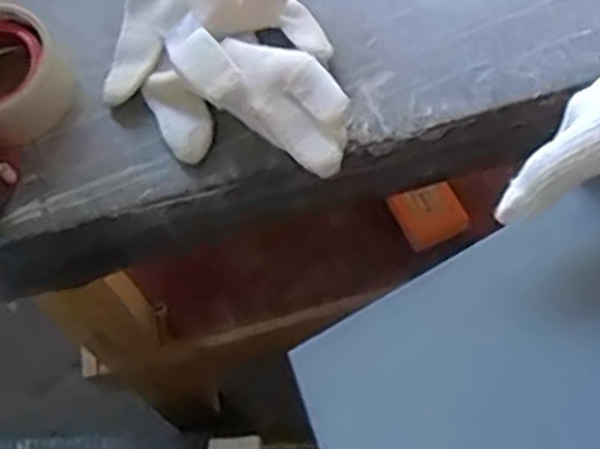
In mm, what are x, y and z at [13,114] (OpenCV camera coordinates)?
(-183, -72, 535)

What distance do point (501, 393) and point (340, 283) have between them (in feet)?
1.14

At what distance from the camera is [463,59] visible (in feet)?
1.74

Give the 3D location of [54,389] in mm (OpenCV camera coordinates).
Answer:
(-336, 226, 1168)

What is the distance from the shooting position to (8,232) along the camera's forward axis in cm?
54.1

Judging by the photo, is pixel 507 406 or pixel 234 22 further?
pixel 234 22

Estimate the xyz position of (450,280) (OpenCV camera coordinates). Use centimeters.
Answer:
(9.2, 3.3, 49.1)

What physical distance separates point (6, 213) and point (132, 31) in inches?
5.72

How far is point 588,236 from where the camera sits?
45.9cm

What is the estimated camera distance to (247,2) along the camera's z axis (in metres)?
0.53

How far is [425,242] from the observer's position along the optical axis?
0.80m

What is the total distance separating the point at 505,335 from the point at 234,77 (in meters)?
0.23

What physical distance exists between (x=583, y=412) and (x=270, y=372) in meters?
0.69

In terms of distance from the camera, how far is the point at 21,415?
1134 mm

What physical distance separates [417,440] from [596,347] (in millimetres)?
115

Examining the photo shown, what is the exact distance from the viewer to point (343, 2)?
1.832 feet

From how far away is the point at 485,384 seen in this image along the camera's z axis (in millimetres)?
472

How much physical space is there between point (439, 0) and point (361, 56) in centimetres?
6.8

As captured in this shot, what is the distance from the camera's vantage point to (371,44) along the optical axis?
542mm
